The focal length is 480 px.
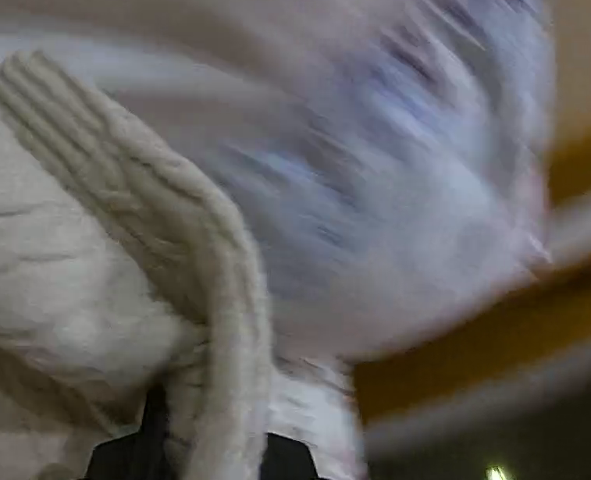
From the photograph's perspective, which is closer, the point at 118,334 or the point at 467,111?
the point at 118,334

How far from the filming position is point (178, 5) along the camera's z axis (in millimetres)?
173

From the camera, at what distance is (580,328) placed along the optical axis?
5.340ft

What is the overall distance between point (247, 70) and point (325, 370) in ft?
1.709

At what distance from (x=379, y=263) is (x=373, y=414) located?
5.245ft

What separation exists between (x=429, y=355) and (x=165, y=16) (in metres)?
1.806

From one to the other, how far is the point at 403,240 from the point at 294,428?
0.250 metres

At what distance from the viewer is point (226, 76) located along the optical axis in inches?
8.62

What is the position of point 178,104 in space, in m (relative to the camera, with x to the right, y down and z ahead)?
(-0.053, -0.065, 0.218)

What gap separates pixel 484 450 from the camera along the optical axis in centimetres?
229.6

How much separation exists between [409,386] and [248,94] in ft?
5.764

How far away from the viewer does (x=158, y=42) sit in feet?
0.613

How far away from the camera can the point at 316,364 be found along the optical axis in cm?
64.2

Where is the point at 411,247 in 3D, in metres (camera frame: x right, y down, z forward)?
(0.096, 0.004, 0.386)

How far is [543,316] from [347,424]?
1354 mm

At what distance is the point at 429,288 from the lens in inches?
17.36

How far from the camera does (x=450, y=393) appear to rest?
1750mm

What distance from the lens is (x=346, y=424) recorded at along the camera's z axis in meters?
0.675

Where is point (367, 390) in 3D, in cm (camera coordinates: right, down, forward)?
(30.0, 58.9, 184.1)
